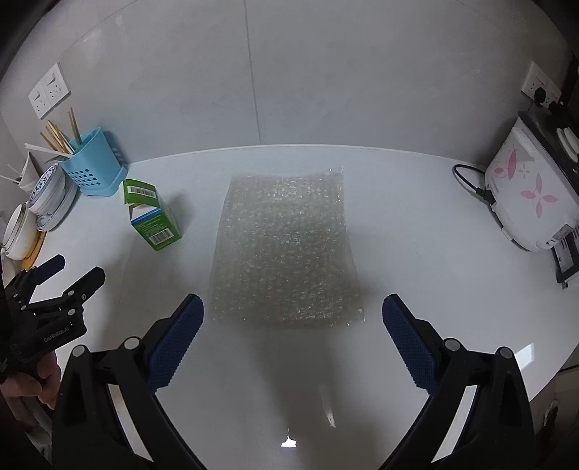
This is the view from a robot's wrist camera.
1. After a horizontal flip (left swapped with right), which half of the image would the box at <151, 217> be in, left or right?
right
2. Suppose a half-photo thumbnail must include the box at <151, 217>. Which half, left or right, should it show?
left
